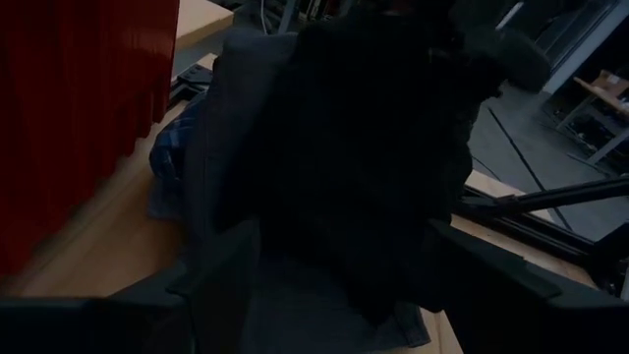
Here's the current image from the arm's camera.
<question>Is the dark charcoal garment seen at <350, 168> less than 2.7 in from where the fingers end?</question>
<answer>Nope.</answer>
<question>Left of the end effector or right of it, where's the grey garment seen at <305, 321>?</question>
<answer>Left, as far as I can tell.</answer>
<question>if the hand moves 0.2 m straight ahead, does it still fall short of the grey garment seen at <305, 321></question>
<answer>Nope.</answer>
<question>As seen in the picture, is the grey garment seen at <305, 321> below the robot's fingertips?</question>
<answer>Yep.</answer>
